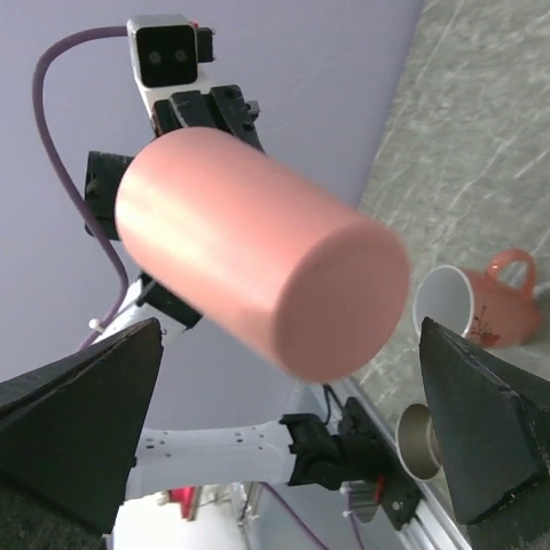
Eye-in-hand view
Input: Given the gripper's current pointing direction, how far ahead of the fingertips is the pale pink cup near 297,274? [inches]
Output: 0.2 inches
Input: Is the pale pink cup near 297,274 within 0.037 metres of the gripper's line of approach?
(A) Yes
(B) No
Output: (A) Yes
